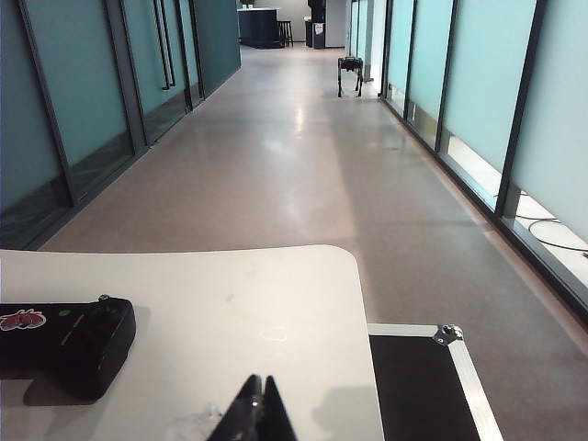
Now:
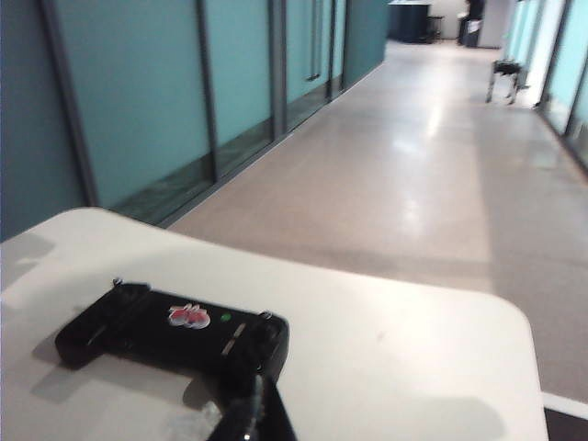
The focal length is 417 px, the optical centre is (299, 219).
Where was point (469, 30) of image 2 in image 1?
[316, 32]
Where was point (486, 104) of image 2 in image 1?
[338, 98]
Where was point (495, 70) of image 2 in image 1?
[340, 67]
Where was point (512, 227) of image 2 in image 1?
[371, 203]
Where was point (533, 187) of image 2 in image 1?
[385, 166]
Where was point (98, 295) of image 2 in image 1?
out of view
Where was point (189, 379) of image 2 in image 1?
[30, 380]
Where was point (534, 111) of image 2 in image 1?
[379, 100]
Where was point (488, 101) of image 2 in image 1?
[339, 95]
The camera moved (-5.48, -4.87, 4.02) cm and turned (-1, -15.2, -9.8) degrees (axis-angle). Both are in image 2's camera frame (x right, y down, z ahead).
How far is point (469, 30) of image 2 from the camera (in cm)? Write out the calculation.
Match in image 1: (316, 32)
Lens distortion: small
Corrected for the turn = (316, 32) rotated by (1, 15.2, 9.8) degrees = (466, 28)
Shift in x = 466 - 469 = -3 px, too small to triangulate
Depth by eye ≈ 704.6 cm
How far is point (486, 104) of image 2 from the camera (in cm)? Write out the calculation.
Match in image 1: (338, 98)
Lens distortion: small
Corrected for the turn = (338, 98) rotated by (1, 15.2, 9.8) degrees = (478, 100)
Shift in x = 478 - 486 = -8 px, too small to triangulate
Depth by eye ≈ 476.8 cm
